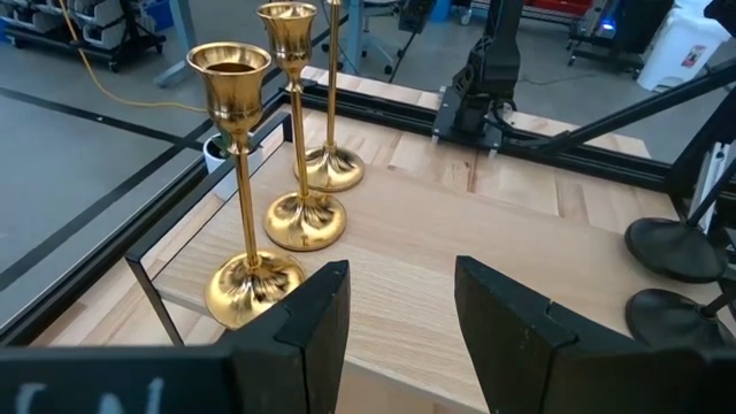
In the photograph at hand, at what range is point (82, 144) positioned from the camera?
1.939 m

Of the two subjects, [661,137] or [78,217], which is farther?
[661,137]

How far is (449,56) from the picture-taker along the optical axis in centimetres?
320.6

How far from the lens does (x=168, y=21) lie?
2.917 meters

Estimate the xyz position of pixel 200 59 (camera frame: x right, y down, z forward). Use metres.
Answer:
(-0.068, -0.061, 0.148)

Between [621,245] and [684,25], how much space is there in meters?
3.516

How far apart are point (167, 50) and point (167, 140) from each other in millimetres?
1225

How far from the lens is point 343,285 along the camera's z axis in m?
0.088

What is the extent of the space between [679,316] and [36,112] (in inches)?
114.00

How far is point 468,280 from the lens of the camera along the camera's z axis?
93 millimetres

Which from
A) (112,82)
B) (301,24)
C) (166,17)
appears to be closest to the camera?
(301,24)

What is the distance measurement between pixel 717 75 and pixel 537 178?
10.41 inches

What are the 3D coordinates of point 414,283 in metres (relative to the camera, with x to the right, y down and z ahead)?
(0.032, 0.053, 0.272)

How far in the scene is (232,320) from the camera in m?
0.231

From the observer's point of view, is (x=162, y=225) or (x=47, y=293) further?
(x=47, y=293)

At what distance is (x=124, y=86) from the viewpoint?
2387 mm

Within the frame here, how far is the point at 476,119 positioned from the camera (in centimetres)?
65.8
